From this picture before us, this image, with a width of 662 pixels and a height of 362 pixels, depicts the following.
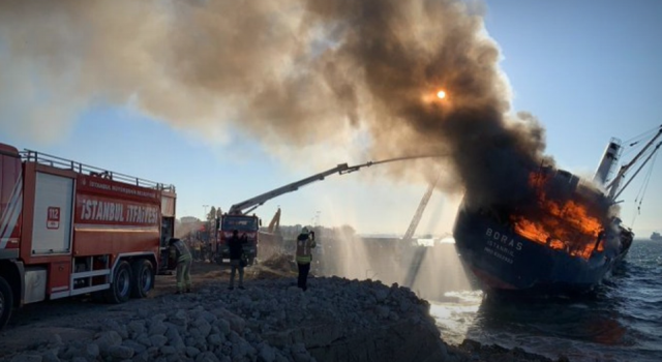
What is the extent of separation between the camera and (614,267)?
51375 mm

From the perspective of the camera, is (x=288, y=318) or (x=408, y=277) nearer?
(x=288, y=318)

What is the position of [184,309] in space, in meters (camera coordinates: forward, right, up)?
(9.55, -2.75, -2.41)

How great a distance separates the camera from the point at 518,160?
30125 mm

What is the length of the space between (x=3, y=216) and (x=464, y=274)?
5280cm

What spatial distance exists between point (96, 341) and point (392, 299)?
7961mm

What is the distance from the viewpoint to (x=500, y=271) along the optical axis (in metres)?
31.5

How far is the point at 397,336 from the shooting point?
11.7m

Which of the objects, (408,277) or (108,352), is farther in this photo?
(408,277)

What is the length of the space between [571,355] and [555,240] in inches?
463

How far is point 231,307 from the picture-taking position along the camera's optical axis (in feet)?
33.7

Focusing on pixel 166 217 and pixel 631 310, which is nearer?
pixel 166 217

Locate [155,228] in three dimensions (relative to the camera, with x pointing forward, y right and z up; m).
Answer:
(15.79, -5.44, -1.48)

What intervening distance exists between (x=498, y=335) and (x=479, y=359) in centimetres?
880

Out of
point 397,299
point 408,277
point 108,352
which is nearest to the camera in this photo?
point 108,352

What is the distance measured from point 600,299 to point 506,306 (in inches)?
349

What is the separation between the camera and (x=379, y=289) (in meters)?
13.5

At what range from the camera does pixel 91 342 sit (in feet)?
22.3

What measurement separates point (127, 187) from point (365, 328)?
7.72 metres

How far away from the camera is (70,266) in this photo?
11273mm

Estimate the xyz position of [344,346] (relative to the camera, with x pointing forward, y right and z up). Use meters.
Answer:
(10.51, 0.28, -3.42)

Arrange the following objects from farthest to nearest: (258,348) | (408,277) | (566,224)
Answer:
1. (408,277)
2. (566,224)
3. (258,348)

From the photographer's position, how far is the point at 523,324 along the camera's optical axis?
26484 mm
